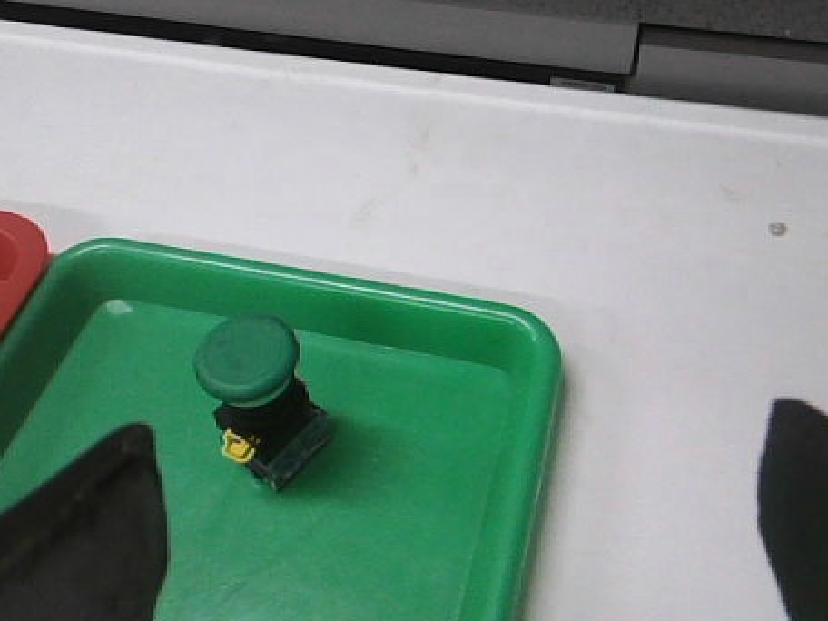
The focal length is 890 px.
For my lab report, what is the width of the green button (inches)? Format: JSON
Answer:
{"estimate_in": 1.5}
